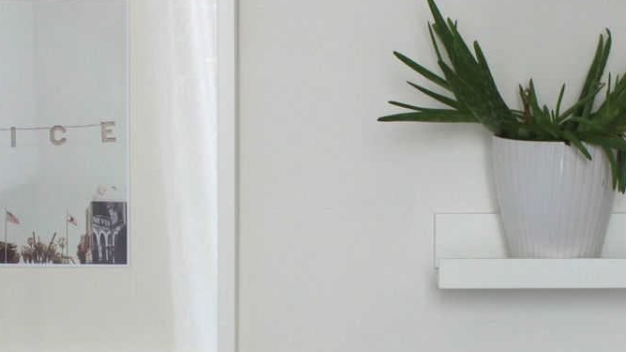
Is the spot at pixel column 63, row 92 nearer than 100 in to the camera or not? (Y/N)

Y

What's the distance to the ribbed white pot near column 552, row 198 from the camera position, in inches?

51.7 in

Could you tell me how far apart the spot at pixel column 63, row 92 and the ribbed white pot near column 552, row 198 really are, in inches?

20.5 in

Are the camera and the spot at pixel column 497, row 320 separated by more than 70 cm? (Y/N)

Y

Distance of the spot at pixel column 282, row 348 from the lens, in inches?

55.6 in

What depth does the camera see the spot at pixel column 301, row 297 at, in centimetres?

140.7 cm

